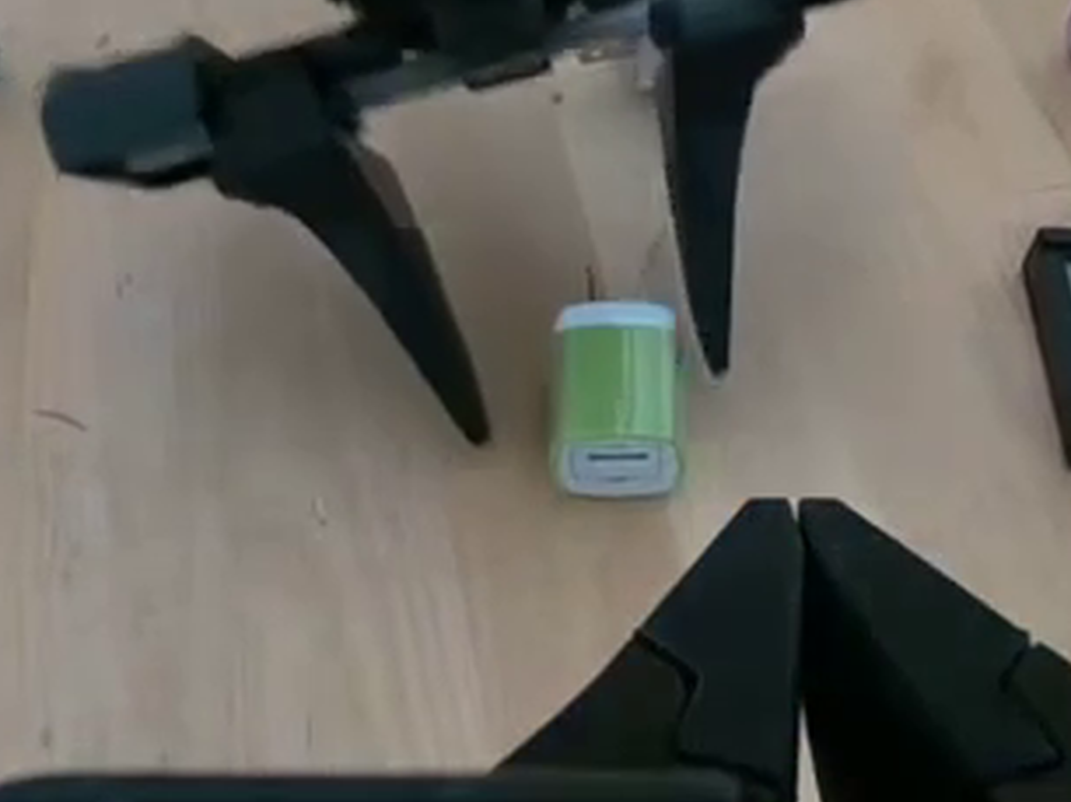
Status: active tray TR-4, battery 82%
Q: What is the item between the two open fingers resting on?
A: It is resting on a light wooden surface.
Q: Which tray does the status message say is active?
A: The active tray is TR-4.
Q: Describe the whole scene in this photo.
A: A small green and white object with a slot in its end lies on a pale wooden surface. A dark gripper with two open fingers reaches in from the top, and another pair of dark, closed jaws points in from the bottom. Part of a black object shows at the right edge.
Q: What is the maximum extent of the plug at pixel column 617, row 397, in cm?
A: It's about 4.3cm long.
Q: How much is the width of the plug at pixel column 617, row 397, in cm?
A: I'd say 2.7cm.
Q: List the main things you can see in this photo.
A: Two dark grippers, a green and white adapter-like object, a wooden surface, part of a black object
